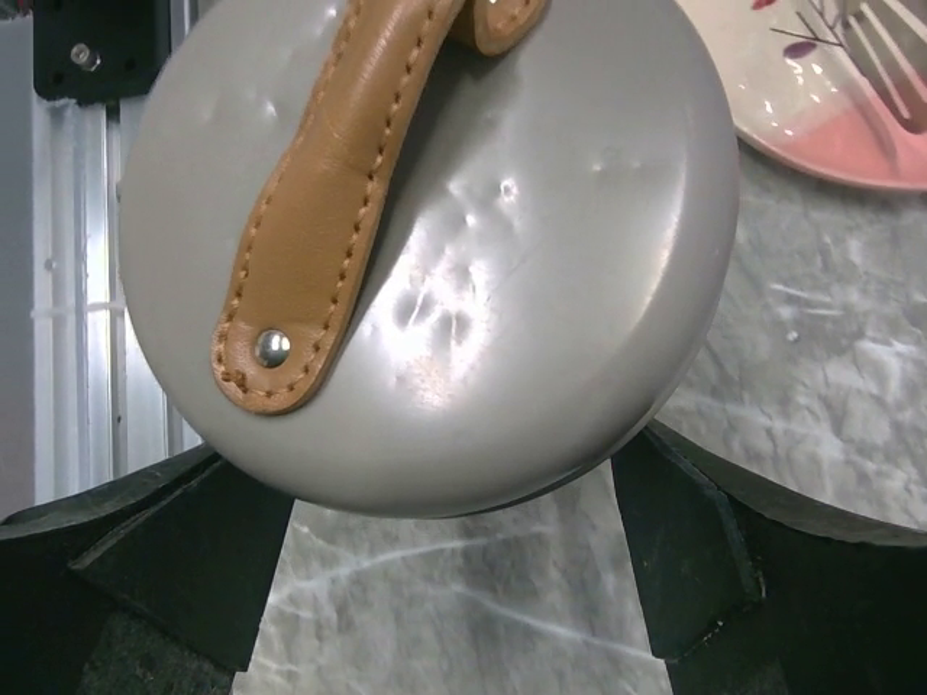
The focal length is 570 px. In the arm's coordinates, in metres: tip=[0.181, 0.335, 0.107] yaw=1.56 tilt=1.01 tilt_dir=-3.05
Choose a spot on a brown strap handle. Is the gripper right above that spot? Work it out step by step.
Brown strap handle: pixel (310, 230)
Spot straight below the gripper: (453, 415)
Offset right in the picture ~ -0.005 m
Offset up in the picture ~ 0.025 m
Picture right, in the arm's axes = (cos(yaw), sin(yaw)) = (cos(1.56), sin(1.56)) = (0.011, 1.000)
Picture up, in the arm's axes = (-sin(yaw), cos(yaw)) = (-1.000, 0.011)
Move = offset right * picture right + offset up * picture up = -0.005 * (0.011, 1.000) + 0.025 * (-1.000, 0.011) = (-0.025, -0.005) m
Target = tip + move = (0.181, 0.335) + (-0.025, -0.005) = (0.156, 0.330) m
Distance to move = sqrt((-0.025)**2 + (-0.005)**2) = 0.025 m
Lined up (within 0.02 m)? 0.025 >= 0.02, so no
